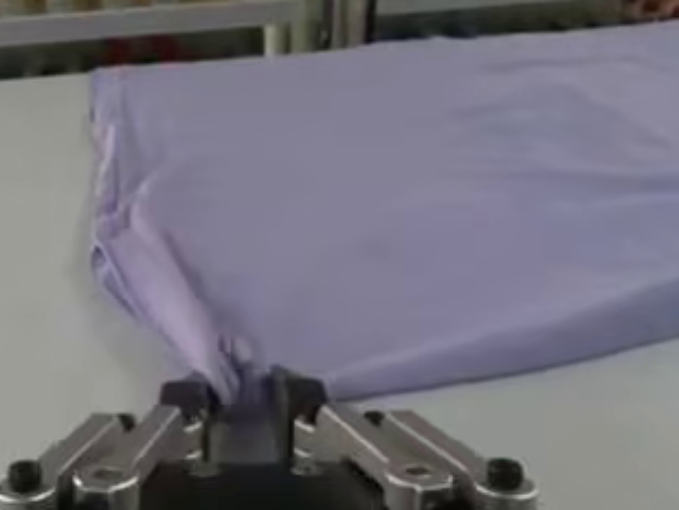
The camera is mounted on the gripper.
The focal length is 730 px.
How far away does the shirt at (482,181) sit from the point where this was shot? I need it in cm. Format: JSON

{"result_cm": 38.7}

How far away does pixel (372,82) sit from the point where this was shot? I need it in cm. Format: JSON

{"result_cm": 50.5}

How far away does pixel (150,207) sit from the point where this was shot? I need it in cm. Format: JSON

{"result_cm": 34.2}

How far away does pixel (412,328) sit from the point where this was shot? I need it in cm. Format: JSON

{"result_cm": 28.2}

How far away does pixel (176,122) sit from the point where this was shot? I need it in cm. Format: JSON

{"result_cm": 43.5}

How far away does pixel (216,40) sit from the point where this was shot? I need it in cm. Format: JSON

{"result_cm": 126.1}

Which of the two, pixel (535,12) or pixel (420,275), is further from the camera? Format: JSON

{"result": "pixel (535,12)"}

